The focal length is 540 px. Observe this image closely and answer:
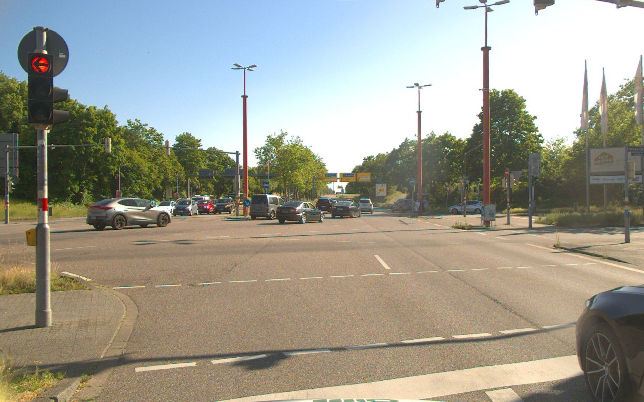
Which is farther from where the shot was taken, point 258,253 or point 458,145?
point 458,145

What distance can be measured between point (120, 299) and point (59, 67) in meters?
3.58

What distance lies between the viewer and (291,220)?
112ft

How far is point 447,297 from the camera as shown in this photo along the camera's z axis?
889 cm

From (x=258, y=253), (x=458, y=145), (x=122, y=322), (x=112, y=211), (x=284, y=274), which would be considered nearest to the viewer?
(x=122, y=322)

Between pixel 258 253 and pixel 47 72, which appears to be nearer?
pixel 47 72

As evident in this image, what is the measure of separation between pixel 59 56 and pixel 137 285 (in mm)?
4505

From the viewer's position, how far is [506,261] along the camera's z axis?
14.1 m

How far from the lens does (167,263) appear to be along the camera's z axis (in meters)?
13.2

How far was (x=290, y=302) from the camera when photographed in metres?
8.37

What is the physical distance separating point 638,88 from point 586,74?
314cm

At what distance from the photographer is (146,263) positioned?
13.0 meters

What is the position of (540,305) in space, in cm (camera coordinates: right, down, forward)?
(321, 154, 815)

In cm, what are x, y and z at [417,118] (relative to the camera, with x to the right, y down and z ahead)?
(920, -772, 5509)

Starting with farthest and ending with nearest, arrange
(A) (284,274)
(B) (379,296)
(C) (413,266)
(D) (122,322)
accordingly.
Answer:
(C) (413,266) → (A) (284,274) → (B) (379,296) → (D) (122,322)

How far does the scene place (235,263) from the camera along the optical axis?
13203 mm

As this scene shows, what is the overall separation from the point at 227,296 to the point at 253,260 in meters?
4.88

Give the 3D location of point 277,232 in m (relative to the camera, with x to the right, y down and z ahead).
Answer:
(-2.34, 1.54, 25.40)

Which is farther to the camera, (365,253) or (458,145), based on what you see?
(458,145)

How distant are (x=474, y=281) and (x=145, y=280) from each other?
21.3 feet

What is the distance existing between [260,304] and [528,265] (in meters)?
7.79

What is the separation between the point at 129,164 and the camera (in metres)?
74.9

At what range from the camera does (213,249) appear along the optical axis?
16.7m
